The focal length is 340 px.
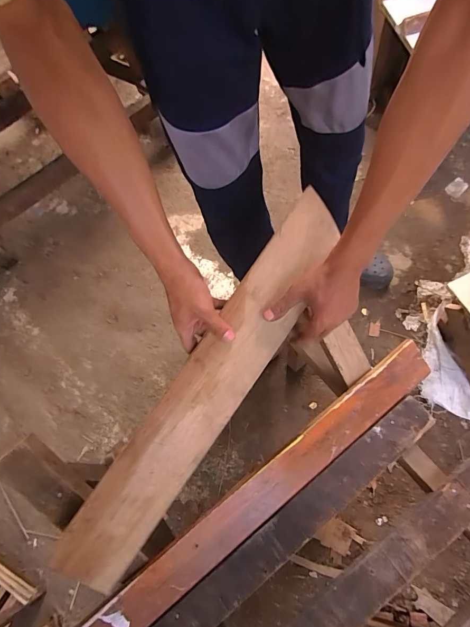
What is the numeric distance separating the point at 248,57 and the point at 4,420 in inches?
45.02

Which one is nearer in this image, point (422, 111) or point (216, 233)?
point (422, 111)

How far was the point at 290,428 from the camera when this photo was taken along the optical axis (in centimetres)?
94.1

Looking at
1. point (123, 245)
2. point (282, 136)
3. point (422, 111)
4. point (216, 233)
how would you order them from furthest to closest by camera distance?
point (282, 136) > point (123, 245) > point (216, 233) > point (422, 111)

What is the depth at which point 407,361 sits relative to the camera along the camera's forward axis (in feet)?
2.071

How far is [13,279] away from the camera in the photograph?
51.26 inches

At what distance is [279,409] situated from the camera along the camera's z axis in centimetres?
96.4

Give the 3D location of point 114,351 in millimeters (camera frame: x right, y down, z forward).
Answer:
(-386, 130, 1125)

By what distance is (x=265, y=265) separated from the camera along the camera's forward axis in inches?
19.81

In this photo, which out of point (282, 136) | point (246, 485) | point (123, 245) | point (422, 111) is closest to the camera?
point (422, 111)

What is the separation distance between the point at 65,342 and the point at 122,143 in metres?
0.924

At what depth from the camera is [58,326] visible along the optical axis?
119.6 cm

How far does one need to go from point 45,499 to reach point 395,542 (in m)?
0.557

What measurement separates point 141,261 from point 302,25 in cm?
90.8

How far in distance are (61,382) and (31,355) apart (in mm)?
160

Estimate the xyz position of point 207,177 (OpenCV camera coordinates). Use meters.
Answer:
(-0.047, -0.242, 0.643)

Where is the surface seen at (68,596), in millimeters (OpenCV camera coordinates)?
(-416, 714, 834)

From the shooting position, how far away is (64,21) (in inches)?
13.19

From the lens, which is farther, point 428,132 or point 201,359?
point 201,359

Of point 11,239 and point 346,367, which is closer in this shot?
point 346,367

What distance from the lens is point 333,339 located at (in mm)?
614

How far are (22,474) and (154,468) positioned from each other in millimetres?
191

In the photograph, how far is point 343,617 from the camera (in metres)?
0.494
